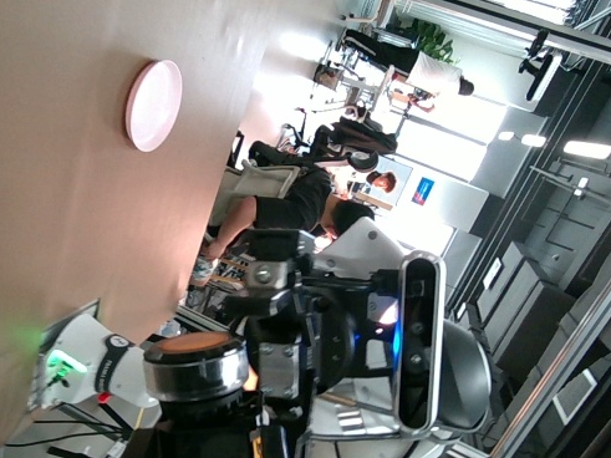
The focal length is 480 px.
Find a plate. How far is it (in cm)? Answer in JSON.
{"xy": [156, 92], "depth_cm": 96.0}
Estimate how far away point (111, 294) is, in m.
1.185
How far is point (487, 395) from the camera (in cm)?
40.6
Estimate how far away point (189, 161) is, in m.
1.287
